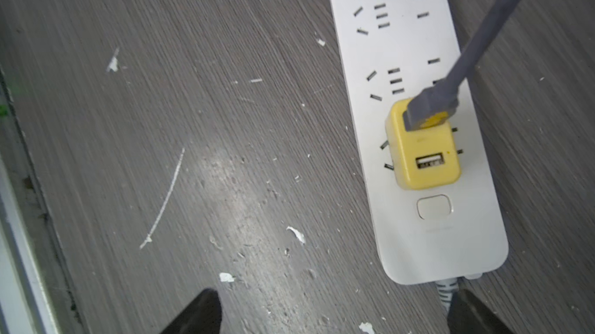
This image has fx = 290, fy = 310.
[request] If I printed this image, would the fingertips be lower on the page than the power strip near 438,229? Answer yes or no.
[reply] yes
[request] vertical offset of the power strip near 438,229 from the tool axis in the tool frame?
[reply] down 3.2 cm
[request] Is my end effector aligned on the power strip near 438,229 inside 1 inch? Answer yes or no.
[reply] no
